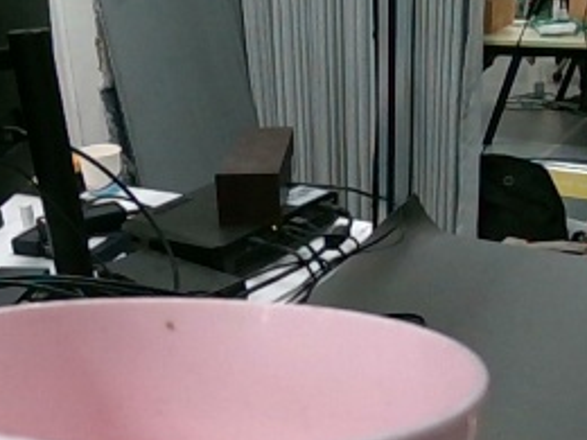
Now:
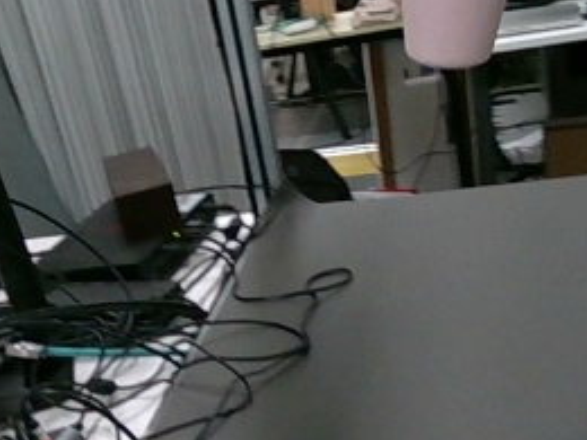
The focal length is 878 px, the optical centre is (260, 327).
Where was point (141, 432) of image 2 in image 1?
hidden
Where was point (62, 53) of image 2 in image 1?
[295, 7]
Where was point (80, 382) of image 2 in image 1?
hidden
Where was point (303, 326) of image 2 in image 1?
hidden
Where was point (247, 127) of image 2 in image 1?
[384, 132]
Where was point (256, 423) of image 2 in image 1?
out of view
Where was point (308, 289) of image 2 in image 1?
hidden
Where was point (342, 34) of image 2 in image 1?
out of view
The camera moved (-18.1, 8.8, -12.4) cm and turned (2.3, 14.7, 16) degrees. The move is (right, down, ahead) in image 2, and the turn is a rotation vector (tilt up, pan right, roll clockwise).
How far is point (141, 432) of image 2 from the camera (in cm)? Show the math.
Match in image 1: hidden, so can't triangulate
Estimated depth ≈ 86.2 cm
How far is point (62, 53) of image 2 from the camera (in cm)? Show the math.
Match in image 1: (295, 7)
Lens distortion: small
Without the rotation = (295, 7) rotated by (-2.3, -14.7, -16) degrees = (-17, 70)
Shift in x = -17 − 62 = -79 px
Pixels from centre = -17 − 260 = -277 px
Depth = (focal length × move right − pixels from centre × move ahead) ÷ shift = (878 × (-18.1) − (-277) × (-12.4)) ÷ (-79) = (-15891.8 − 3434.8) ÷ (-79) = -19326.6 ÷ (-79) = 244.6 cm
